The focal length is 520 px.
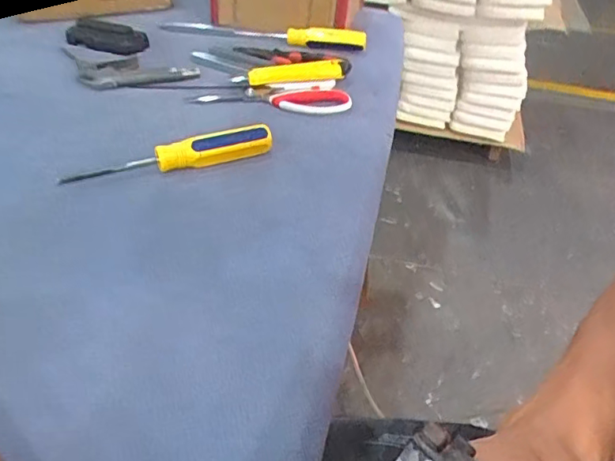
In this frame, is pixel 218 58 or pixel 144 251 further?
pixel 218 58

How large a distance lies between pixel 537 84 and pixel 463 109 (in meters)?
0.554

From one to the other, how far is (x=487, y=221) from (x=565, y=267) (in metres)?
0.280

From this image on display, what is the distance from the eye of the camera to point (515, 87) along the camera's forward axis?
1731 millimetres

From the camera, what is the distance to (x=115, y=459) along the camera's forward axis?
279 millimetres

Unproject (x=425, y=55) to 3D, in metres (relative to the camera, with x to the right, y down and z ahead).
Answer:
(0.365, -0.541, 1.605)

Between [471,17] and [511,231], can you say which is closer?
[471,17]

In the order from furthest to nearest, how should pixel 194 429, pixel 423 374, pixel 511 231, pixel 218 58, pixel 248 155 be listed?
pixel 511 231
pixel 423 374
pixel 218 58
pixel 248 155
pixel 194 429

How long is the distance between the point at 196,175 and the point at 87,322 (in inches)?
7.22

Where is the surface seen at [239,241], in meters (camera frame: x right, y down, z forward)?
(-0.055, 0.009, 0.420)

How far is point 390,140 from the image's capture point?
0.609 metres

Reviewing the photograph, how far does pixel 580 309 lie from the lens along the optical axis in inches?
56.73

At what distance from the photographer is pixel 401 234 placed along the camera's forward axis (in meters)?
1.568

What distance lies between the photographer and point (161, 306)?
0.363 meters

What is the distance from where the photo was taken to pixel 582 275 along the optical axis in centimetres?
161.6

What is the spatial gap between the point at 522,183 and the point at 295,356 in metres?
1.832

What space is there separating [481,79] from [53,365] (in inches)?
63.36

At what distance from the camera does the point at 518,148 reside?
1989 mm

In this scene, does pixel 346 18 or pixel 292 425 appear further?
pixel 346 18

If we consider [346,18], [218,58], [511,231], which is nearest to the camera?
[218,58]

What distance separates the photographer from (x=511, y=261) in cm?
159.9

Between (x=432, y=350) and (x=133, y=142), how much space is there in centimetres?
93.9

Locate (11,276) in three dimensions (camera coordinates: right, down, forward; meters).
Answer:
(-0.215, 0.034, 0.378)
